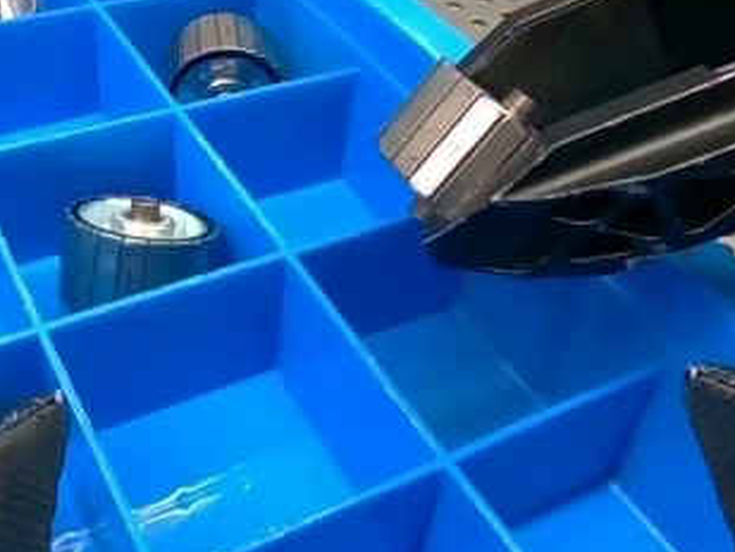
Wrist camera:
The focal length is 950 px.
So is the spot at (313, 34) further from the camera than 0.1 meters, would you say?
yes
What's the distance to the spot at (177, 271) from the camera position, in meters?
Its depth is about 0.202 meters.
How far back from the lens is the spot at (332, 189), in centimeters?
Estimated at 26.3 centimeters.
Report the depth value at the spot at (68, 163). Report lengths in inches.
That's 8.4 inches.
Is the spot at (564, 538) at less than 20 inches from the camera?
yes
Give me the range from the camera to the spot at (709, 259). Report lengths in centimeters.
It's about 17.3 centimeters away.
